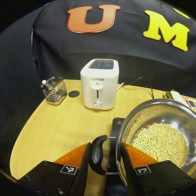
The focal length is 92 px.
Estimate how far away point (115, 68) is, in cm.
27.8
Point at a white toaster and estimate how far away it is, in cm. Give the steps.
Location: (99, 84)
Opposite edges: (81, 84), (118, 84)
Apparent size = 118 - 81 = 37 px
True size: about 10.9 cm
Distance = focal length * true size / apparent size = 92 * 10.9 / 37 = 27.1 cm
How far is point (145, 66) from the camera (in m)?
0.469
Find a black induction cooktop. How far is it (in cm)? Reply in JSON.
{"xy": [114, 133], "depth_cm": 22.5}
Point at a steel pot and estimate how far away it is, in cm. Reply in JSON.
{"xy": [155, 111], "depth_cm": 21.4}
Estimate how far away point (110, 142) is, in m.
0.207
